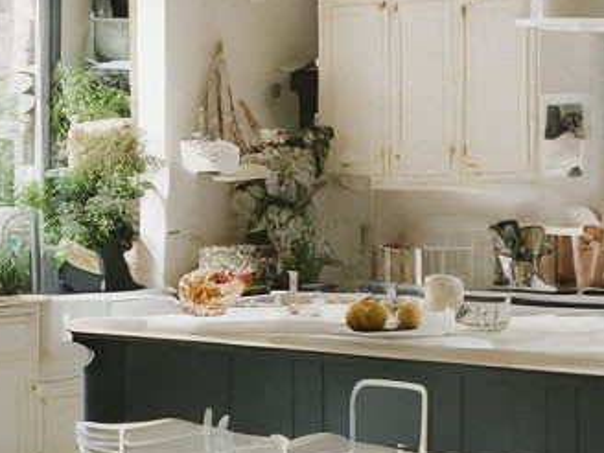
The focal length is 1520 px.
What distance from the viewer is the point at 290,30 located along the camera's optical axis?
784cm

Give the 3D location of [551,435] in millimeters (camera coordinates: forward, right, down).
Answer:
(4078, 667, 562)

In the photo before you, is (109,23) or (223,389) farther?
(109,23)

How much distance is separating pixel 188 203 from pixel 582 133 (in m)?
1.88

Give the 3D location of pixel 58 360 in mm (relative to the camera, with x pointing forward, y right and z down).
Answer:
(6582, -995, 547)

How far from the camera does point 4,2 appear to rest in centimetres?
754

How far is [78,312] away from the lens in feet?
22.2

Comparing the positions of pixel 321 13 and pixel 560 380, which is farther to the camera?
pixel 321 13

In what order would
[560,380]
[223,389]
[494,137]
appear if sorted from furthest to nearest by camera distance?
[494,137], [223,389], [560,380]

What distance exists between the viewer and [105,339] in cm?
511

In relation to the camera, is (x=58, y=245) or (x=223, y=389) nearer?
(x=223, y=389)

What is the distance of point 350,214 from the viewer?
7.88 meters

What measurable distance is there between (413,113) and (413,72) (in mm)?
191

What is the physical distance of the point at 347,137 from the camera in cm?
746

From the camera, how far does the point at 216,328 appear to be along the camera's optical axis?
184 inches

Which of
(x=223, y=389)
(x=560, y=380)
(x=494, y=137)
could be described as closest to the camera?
(x=560, y=380)

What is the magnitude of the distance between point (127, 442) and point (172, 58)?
3.21 meters

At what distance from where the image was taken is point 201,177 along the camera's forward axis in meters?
7.39

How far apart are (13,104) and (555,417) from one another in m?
4.20

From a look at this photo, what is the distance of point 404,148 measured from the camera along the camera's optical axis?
285 inches

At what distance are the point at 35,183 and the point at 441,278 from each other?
3096mm

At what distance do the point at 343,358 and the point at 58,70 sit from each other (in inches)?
139

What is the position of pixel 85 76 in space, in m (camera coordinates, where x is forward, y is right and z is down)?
(7.53, -1.03, -0.73)
